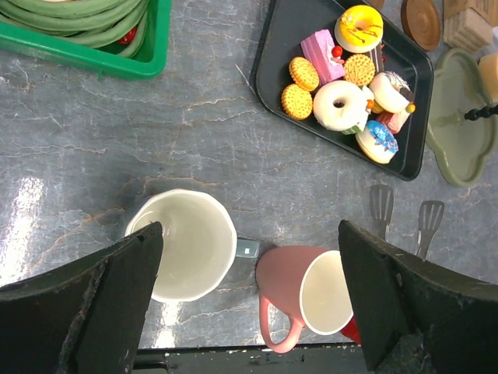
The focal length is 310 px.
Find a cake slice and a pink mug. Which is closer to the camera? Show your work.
Cake slice: pixel (317, 46), depth ≈ 40.4 cm
Pink mug: pixel (299, 278), depth ≈ 29.0 cm
Depths: 29.0 < 40.4
Closer to the camera: pink mug
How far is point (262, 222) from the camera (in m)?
0.385
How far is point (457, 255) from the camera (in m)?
0.612
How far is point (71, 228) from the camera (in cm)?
28.1
